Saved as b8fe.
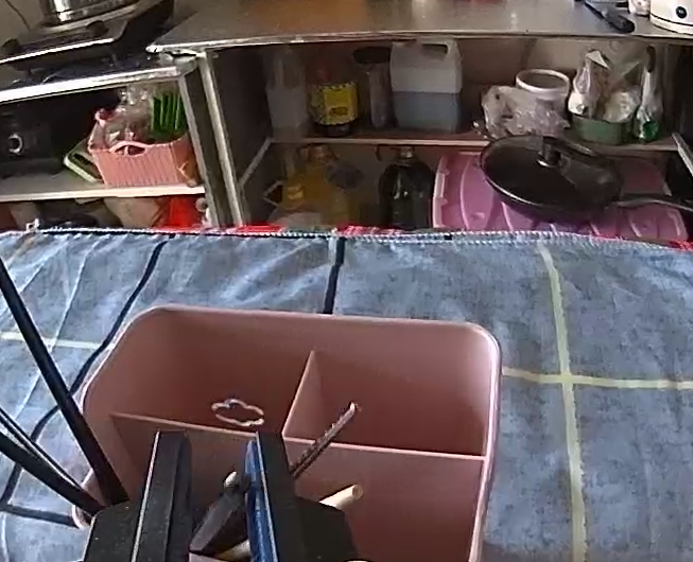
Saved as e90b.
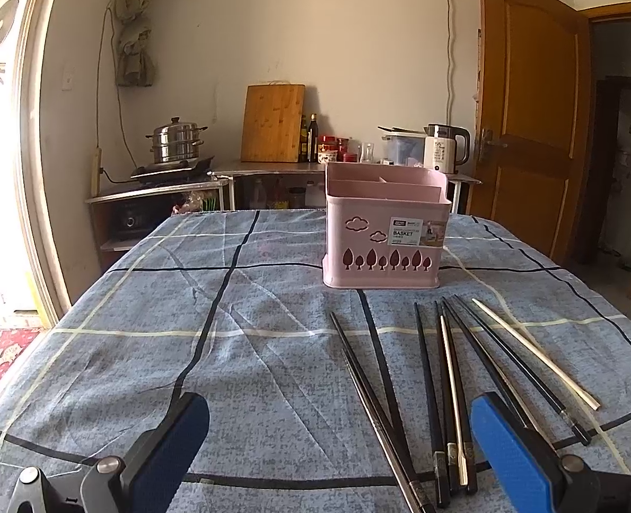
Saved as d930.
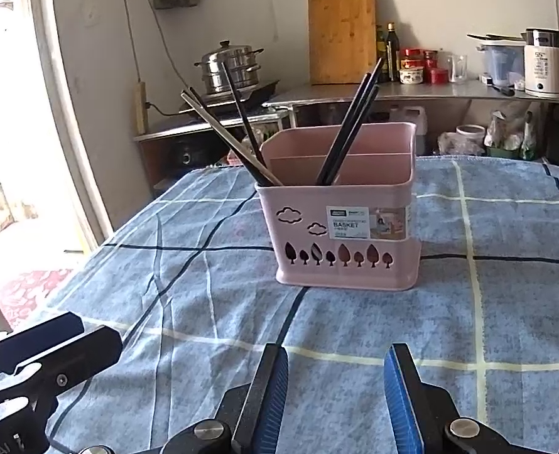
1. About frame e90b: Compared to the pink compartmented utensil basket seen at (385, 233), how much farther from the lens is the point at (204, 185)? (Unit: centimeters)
Just about 93.0 centimeters.
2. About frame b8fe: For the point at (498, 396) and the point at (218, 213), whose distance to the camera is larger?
Probably the point at (218, 213).
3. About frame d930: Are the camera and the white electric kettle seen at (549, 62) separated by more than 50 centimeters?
yes
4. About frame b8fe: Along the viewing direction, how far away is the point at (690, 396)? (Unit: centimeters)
37.7 centimeters or so.
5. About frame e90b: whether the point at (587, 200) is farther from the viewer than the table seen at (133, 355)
yes
